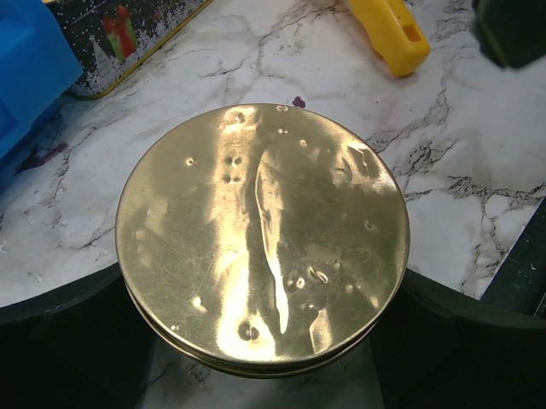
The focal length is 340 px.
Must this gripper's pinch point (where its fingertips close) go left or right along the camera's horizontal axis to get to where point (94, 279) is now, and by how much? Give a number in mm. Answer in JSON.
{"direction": "left", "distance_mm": 48}

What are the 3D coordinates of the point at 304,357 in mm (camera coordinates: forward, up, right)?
(75, -34, 7)

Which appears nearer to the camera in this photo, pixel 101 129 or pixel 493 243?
pixel 493 243

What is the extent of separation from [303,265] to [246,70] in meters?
0.17

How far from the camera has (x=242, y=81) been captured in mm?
211

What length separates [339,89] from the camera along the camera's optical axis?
8.33 inches

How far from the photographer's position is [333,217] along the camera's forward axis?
9.2cm

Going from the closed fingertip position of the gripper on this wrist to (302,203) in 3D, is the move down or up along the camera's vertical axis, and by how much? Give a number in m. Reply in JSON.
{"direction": "up", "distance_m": 0.020}

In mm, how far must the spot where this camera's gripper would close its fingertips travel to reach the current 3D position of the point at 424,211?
88

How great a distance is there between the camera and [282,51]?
227 mm

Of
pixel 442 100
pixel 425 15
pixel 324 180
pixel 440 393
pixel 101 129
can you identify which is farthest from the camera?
pixel 425 15

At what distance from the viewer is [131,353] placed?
0.11m

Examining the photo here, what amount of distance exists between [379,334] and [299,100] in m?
0.14

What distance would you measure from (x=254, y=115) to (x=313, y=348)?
0.237ft

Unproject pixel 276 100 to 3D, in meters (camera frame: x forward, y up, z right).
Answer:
(0.205, 0.067, 0.001)

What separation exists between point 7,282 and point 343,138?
0.15 meters

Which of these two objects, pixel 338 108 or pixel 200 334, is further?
pixel 338 108

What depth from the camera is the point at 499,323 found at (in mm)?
62

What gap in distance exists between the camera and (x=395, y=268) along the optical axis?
0.286 ft

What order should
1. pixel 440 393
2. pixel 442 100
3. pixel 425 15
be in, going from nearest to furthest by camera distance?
pixel 440 393 < pixel 442 100 < pixel 425 15

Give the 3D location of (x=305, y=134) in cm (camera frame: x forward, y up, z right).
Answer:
(10.6, 2.4, 1.0)

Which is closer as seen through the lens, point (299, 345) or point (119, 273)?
point (299, 345)

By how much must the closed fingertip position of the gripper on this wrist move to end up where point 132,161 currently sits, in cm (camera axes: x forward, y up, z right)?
(2.8, 4.4, -7.0)

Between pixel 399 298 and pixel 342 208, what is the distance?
31 millimetres

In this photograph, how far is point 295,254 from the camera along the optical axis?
0.284 ft

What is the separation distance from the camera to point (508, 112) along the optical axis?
21.0 centimetres

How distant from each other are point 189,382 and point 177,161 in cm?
8.8
